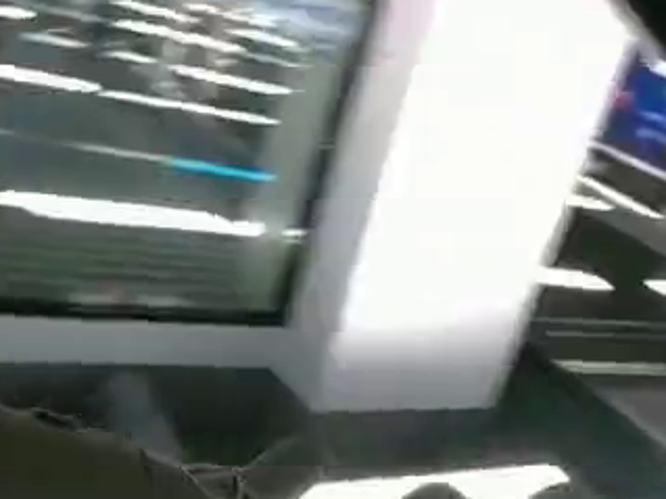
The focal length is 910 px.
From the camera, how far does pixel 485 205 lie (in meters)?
3.71

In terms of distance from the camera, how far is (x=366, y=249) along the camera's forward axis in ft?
11.62

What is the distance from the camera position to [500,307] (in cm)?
395.9

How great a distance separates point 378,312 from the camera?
366.5cm

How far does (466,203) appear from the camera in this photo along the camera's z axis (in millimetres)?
3663

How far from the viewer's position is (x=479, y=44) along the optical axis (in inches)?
134.93
